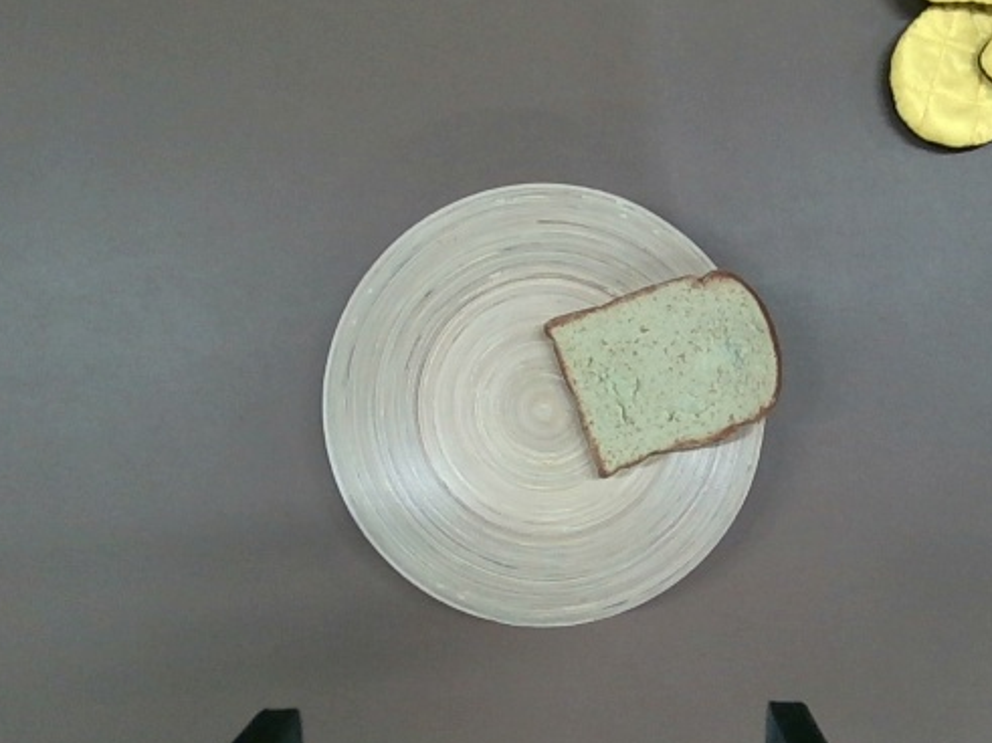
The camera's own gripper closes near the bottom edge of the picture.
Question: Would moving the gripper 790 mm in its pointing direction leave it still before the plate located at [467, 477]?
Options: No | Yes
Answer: No

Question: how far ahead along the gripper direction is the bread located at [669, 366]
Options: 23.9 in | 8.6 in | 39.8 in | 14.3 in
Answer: 14.3 in

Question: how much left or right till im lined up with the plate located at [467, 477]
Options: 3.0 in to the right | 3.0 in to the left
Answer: 3.0 in to the left

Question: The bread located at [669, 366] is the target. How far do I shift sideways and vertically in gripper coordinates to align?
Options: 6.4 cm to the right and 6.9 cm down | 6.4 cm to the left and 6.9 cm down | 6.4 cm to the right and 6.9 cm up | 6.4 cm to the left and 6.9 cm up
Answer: 6.4 cm to the right and 6.9 cm up

